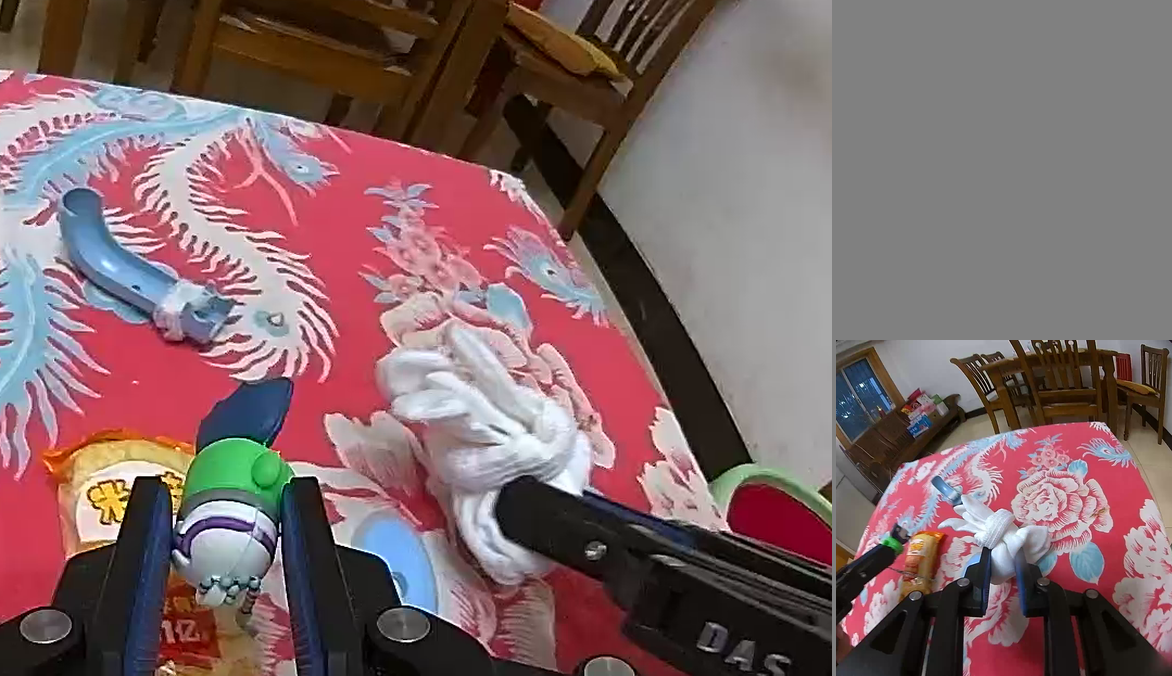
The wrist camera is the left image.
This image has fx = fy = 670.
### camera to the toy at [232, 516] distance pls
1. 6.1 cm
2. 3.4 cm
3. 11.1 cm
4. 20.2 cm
3

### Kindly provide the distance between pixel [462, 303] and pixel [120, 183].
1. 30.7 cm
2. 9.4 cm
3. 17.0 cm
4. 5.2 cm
3

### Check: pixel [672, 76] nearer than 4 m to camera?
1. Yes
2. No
1

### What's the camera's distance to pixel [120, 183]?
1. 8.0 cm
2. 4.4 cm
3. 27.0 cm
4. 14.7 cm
3

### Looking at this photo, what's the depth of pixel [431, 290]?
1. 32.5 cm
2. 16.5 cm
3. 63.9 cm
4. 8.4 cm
1

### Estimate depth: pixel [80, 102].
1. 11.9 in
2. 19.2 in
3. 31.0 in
1

